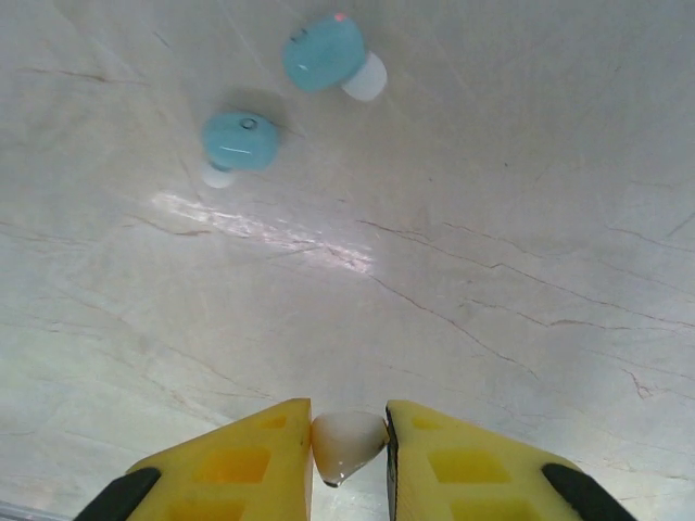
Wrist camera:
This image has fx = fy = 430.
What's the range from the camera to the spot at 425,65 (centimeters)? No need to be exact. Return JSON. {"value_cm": 12}
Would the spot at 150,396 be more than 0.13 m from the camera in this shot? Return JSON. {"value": true}
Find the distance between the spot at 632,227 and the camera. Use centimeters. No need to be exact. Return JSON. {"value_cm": 14}
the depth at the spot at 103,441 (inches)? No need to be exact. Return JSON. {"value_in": 9}
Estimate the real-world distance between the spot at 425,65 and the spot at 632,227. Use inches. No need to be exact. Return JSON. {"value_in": 3}
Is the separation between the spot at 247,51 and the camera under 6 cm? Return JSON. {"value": false}
